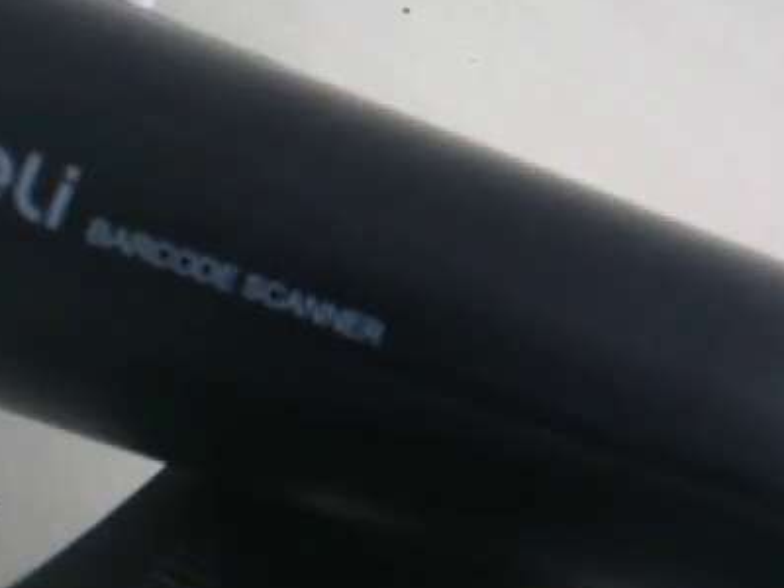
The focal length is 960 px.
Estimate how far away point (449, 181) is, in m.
0.08
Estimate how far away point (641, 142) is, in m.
0.25
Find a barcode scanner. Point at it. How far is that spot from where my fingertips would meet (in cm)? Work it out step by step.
Where the fingertips would meet: pixel (481, 491), depth ≈ 12.0 cm
Barcode scanner: pixel (142, 238), depth ≈ 7.4 cm
Ahead = object depth - fingertip depth = 7.4 - 12.0 = -4.6 cm
Right of the fingertips ≈ -2.6 cm
Down from the fingertips ≈ -3.2 cm
Straight-line distance = √(ahead² + right² + down²) = √((-4.6)² + (-2.6)² + (-3.2)²) = 6.2 cm
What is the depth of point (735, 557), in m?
0.08
